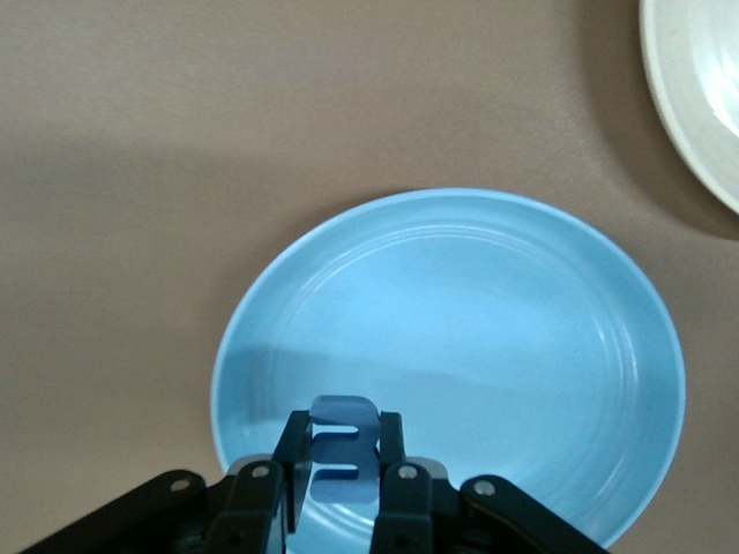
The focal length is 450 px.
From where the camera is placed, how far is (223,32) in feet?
0.570

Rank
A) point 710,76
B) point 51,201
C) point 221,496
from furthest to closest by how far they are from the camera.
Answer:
point 51,201, point 710,76, point 221,496

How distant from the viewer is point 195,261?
19.8cm

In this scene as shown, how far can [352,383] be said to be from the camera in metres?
0.207

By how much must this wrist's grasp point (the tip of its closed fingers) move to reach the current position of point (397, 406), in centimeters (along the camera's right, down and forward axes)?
(2.2, -0.4, 4.5)

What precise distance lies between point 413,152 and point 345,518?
0.178 metres

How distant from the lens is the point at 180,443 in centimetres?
22.3

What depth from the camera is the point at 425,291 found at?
0.640 ft

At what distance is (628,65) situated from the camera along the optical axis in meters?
0.174

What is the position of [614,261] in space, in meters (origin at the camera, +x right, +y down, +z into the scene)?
(0.092, -0.008, 0.170)

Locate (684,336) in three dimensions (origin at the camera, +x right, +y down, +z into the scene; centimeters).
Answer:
(14.2, 2.5, 20.3)

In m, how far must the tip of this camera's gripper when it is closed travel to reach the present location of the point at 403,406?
0.051

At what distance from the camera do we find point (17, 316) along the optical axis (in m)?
0.207

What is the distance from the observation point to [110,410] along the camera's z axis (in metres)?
0.219

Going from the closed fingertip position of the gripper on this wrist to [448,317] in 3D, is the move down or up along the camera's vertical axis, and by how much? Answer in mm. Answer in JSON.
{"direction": "up", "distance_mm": 46}

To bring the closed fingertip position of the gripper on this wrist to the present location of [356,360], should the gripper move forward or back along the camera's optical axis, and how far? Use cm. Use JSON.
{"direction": "forward", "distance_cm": 4.0}

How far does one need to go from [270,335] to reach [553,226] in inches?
4.88

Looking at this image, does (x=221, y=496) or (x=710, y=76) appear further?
(x=710, y=76)

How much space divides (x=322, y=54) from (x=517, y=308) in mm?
133

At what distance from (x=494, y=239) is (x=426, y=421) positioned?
91 mm

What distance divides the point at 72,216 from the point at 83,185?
1.5 cm

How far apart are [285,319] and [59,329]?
4.34 inches

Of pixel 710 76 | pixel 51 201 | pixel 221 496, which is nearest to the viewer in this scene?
pixel 221 496

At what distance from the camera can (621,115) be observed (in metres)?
0.179

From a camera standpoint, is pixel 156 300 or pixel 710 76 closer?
pixel 710 76

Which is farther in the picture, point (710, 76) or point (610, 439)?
point (610, 439)

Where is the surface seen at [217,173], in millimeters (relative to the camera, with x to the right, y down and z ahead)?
(-66, -46, 188)
